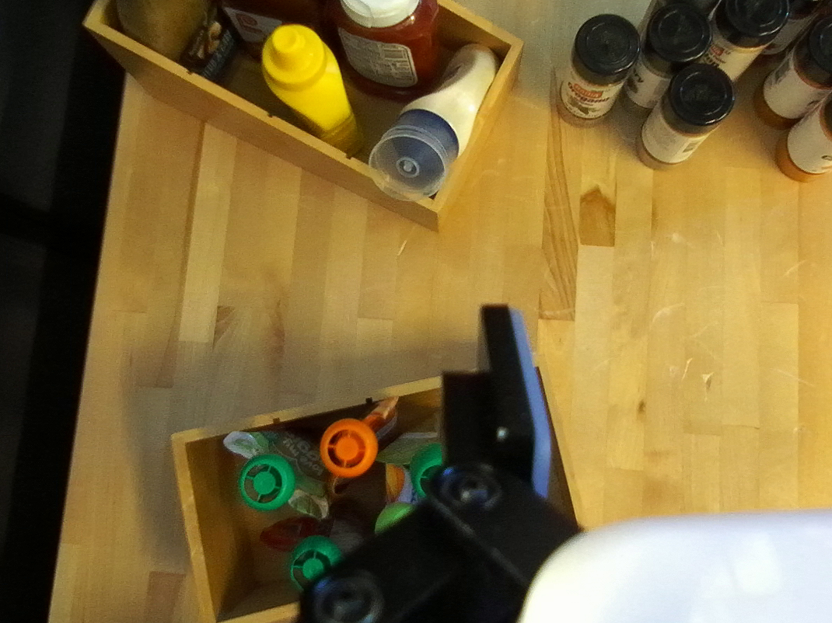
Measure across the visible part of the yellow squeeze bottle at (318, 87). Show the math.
Actual size ≈ 3.9 cm
Endpoints: (294, 109), (339, 70)
Size in pixels = √((339 − 294)² + (109 − 70)²) = 60 px
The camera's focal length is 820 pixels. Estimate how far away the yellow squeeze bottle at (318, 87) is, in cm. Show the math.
Distance from the camera = focal length × actual size / size in pixels = 820 × 3.9 / 60 = 53.3 cm
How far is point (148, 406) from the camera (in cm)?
64.0
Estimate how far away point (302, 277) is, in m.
0.649
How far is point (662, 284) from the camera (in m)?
0.633
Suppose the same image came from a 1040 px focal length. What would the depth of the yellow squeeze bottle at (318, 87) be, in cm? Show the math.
Distance from the camera = focal length × actual size / size in pixels = 1040 × 3.9 / 60 = 67.6 cm
